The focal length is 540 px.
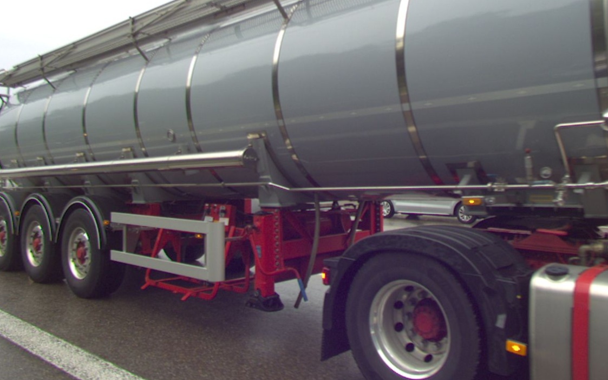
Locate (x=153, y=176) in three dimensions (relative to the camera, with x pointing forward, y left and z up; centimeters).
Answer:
(624, 171, 15)

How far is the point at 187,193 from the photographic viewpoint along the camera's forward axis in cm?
634

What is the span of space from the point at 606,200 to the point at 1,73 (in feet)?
29.3

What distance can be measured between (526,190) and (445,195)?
73 cm

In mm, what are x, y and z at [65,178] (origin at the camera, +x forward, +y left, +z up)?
(7834, 3372, 160)

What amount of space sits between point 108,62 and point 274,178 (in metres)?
3.60

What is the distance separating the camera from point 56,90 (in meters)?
7.90

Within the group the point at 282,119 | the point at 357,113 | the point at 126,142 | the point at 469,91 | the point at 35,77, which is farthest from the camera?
the point at 35,77

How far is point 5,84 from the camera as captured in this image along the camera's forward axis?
953 cm

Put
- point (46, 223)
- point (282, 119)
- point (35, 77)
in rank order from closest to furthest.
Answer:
point (282, 119)
point (46, 223)
point (35, 77)

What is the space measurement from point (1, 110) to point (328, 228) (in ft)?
22.0

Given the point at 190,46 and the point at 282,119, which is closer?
the point at 282,119

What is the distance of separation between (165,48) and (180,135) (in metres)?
1.08

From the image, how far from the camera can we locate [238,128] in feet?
15.9

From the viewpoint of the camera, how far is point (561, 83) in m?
2.93

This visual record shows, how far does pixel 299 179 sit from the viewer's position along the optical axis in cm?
466

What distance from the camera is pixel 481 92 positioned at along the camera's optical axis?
10.6 ft

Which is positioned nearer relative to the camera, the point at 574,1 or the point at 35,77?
the point at 574,1

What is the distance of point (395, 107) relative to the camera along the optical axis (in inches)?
146

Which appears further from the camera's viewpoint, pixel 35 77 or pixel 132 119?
pixel 35 77

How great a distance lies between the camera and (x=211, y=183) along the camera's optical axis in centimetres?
561

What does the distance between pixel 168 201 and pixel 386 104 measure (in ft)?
13.7

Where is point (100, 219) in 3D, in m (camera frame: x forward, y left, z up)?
(6.08, 2.22, -0.31)
